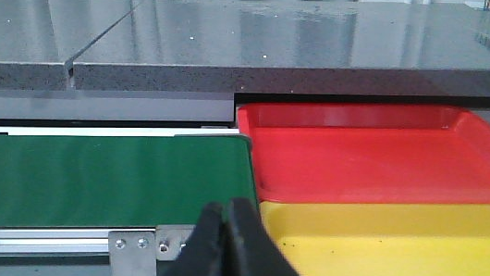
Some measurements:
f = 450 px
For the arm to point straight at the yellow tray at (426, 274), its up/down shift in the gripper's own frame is 18.7 cm down.
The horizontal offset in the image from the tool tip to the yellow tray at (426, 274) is 16.2 cm right.
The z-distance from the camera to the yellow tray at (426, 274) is 37.8 cm.
